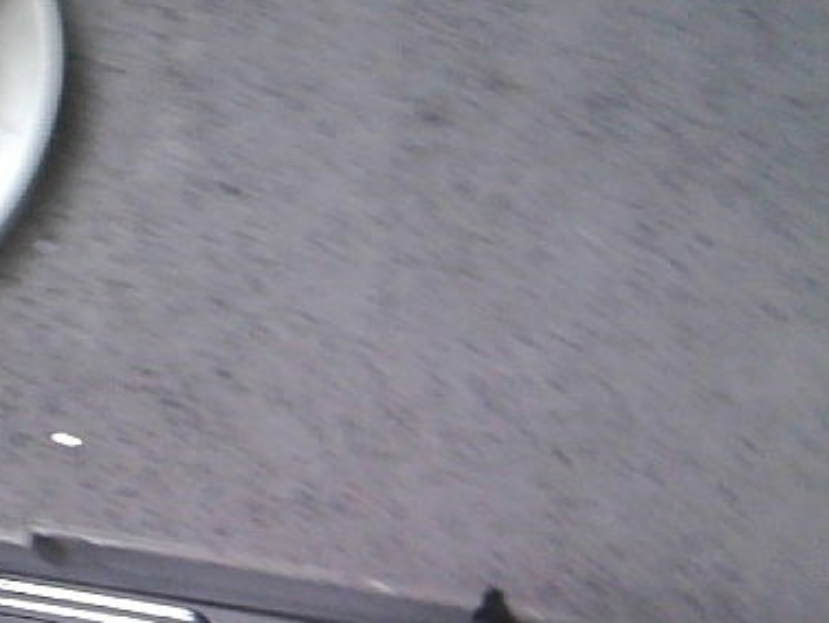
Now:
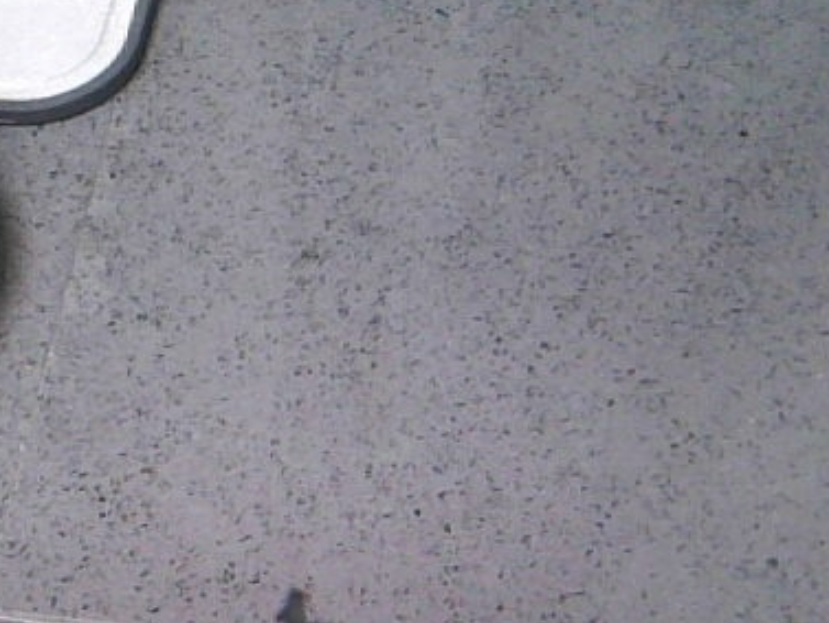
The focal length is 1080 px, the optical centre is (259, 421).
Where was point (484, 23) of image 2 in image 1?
out of view
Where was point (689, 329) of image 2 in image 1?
out of view
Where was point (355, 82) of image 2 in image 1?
out of view
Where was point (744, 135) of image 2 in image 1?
out of view
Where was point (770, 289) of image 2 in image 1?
out of view
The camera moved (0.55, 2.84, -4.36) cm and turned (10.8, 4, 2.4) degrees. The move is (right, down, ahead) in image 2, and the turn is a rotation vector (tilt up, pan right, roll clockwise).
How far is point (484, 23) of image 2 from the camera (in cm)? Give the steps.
Same point in image 1: out of view, so can't triangulate
Estimated depth ≈ 43.7 cm
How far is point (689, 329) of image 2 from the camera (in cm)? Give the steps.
Same point in image 1: out of view, so can't triangulate
Estimated depth ≈ 36.1 cm
